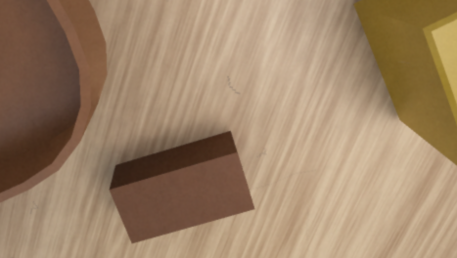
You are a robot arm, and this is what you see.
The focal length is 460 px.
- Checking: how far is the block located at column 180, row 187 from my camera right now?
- About 6.5 inches.
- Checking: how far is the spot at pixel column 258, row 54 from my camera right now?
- About 6.6 inches.
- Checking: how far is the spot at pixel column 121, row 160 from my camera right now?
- About 7.0 inches.
